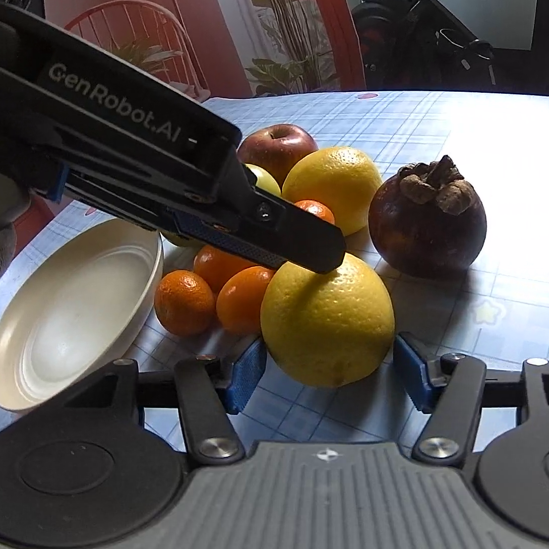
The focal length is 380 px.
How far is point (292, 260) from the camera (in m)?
0.120
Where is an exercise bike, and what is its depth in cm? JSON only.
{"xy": [415, 45], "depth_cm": 101.9}
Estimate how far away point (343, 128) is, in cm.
37.8
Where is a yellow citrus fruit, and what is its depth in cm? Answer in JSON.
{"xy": [328, 327], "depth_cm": 11.9}
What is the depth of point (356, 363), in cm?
12.2
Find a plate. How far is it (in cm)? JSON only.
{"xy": [79, 311], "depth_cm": 25.9}
